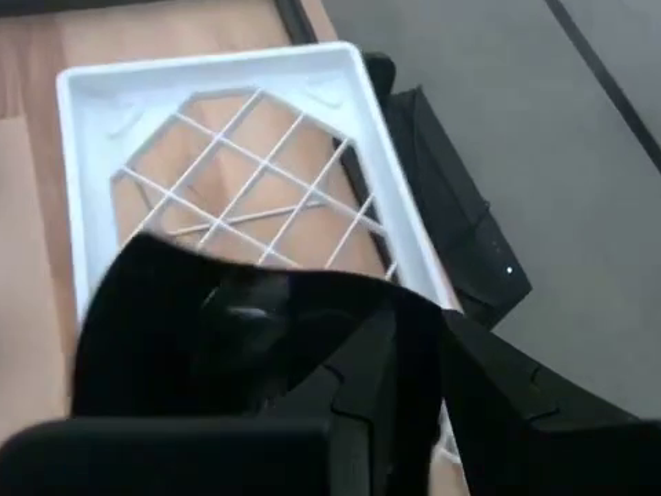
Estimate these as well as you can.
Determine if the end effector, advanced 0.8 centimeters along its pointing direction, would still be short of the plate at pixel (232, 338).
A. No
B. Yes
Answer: B
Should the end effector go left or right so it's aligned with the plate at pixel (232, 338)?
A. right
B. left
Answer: B
